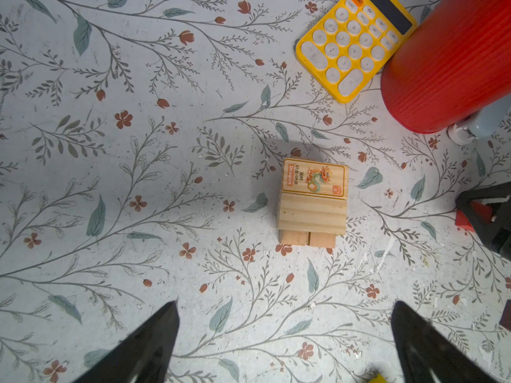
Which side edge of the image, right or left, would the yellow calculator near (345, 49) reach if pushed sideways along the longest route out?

left

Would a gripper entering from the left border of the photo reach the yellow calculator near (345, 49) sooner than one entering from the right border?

no

